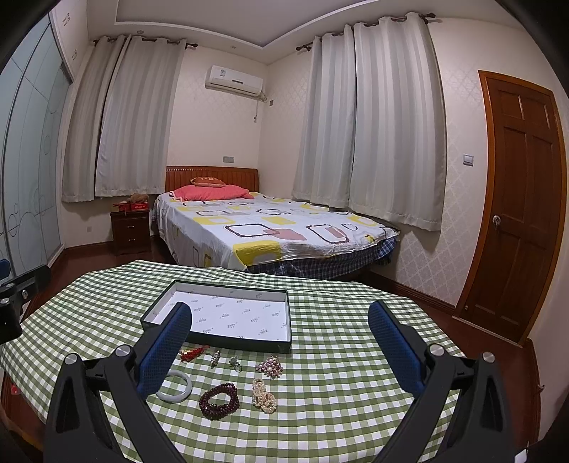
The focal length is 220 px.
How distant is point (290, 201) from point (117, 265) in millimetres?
2033

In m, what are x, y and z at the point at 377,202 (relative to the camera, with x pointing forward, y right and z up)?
(1.730, 0.861, 0.362)

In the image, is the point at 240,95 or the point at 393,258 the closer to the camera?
the point at 393,258

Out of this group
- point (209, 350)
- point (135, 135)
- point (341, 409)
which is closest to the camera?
point (341, 409)

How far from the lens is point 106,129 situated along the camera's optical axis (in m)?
1.623

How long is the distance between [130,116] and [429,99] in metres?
3.019

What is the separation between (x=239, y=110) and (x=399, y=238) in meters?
2.737

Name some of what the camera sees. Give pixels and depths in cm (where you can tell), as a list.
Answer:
- shallow dark-rimmed box (217, 340): 39.8 cm
- red knot charm (190, 353): 36.5 cm
- pearl bracelet (264, 395)
- wooden door (516, 214)
- pale jade bangle (175, 385)
- dark red bead bracelet (219, 400)

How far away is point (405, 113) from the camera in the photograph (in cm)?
135.3

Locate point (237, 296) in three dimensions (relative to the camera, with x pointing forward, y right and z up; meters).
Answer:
(0.601, -0.116, -0.148)

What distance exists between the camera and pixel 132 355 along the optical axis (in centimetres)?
6.2

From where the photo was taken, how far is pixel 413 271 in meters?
1.610

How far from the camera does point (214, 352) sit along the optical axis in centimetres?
39.1

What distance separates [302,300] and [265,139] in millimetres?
2957

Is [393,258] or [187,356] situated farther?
[393,258]

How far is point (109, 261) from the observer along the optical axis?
177.7 centimetres

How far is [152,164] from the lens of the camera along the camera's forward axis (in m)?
2.172

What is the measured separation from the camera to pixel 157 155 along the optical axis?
7.107 ft
